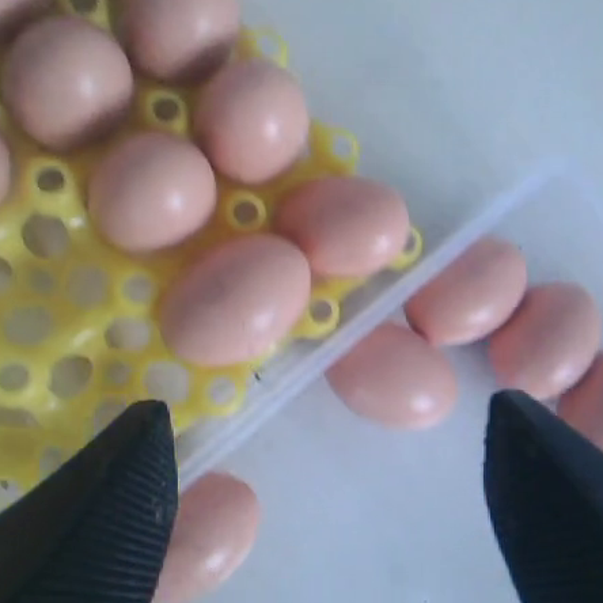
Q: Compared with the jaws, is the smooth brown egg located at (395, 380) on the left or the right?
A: Right, I think.
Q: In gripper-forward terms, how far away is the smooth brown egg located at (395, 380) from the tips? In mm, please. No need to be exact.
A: Roughly 124 mm.
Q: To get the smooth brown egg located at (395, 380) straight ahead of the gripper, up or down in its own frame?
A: Move down.
